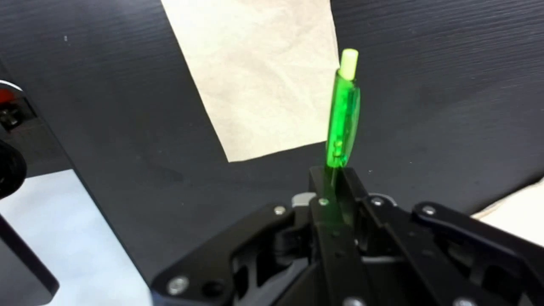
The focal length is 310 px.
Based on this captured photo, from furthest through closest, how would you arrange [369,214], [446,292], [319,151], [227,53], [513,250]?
[319,151] > [227,53] > [369,214] > [513,250] > [446,292]

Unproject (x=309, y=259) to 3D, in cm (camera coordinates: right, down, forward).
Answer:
(1.4, 4.2, 12.5)

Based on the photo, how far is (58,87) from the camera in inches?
8.70

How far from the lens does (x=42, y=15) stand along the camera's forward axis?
7.71 inches

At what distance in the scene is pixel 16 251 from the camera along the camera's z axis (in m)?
0.30

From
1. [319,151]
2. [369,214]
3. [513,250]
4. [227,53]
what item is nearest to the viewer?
[513,250]

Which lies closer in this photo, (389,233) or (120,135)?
(389,233)

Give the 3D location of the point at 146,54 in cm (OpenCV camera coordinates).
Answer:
(-8.7, -6.8, 21.2)

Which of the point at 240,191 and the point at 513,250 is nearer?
the point at 513,250

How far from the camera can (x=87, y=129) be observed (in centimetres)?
24.0

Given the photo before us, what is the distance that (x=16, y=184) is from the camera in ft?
1.41

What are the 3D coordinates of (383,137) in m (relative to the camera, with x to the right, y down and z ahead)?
(0.090, -0.013, 0.259)

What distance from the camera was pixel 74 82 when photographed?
22.0 centimetres

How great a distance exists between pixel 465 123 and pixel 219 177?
8.27 inches

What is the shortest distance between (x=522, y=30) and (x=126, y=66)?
0.916ft

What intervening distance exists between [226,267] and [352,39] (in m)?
0.18

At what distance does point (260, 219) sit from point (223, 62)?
138 millimetres

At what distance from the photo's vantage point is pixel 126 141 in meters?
0.25

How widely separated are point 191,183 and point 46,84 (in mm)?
127

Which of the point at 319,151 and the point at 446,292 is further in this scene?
the point at 319,151

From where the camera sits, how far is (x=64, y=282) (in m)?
0.66

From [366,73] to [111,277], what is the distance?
2.217 feet

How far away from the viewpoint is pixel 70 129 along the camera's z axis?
239 mm
